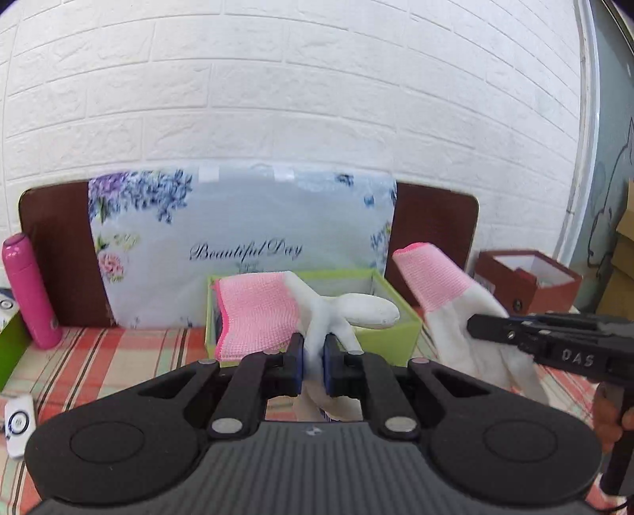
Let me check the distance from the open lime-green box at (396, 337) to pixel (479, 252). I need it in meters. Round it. 0.40
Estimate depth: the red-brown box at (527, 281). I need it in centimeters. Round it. 47
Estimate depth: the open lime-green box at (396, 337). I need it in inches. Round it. 15
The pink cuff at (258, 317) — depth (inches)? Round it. 7
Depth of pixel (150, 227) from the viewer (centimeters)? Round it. 38
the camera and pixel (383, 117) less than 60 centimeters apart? yes
